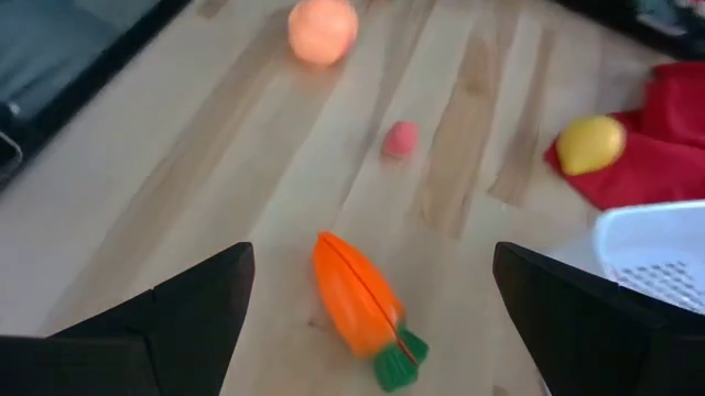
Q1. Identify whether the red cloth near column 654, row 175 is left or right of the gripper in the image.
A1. right

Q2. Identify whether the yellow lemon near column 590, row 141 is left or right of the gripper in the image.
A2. right

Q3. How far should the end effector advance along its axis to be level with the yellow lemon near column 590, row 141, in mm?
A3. 181 mm

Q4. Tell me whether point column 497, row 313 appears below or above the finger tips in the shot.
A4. below

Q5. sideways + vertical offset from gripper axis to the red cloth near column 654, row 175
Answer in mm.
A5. right 250 mm; down 34 mm

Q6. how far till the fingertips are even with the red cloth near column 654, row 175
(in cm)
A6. 19.6 cm

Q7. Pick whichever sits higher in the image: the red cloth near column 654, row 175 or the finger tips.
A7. the red cloth near column 654, row 175

